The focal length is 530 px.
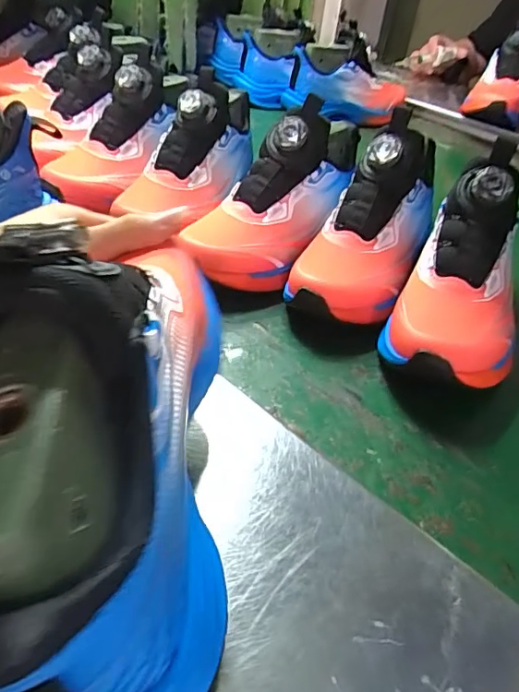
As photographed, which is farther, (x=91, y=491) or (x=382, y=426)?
(x=382, y=426)

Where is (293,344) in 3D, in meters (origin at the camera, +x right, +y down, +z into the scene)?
(0.027, -0.001, 0.425)

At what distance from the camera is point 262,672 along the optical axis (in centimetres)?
20.7

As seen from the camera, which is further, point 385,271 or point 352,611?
point 385,271

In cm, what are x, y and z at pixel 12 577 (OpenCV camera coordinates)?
(-5.5, 5.1, 11.6)

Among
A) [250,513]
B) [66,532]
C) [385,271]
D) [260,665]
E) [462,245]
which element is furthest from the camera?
[385,271]

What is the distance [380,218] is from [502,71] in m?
0.657

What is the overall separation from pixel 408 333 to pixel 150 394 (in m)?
0.236

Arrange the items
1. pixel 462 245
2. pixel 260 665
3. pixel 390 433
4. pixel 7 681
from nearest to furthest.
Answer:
pixel 7 681 < pixel 260 665 < pixel 390 433 < pixel 462 245

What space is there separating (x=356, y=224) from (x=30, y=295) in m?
0.348

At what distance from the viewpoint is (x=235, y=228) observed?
0.469 metres

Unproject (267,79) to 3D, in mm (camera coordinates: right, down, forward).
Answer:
(13, -456, 899)

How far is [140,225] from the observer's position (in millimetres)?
282

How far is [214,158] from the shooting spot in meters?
0.539

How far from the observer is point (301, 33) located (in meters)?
0.889

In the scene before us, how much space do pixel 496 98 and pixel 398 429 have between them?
715 millimetres

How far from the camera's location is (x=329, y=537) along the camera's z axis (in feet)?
0.841

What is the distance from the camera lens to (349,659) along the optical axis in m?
0.214

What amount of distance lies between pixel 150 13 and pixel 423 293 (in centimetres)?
71.3

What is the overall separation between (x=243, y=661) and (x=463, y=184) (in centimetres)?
35.6

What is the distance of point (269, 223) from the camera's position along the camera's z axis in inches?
18.61

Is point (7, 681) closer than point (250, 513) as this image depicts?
Yes

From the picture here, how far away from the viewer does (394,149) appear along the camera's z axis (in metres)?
0.442
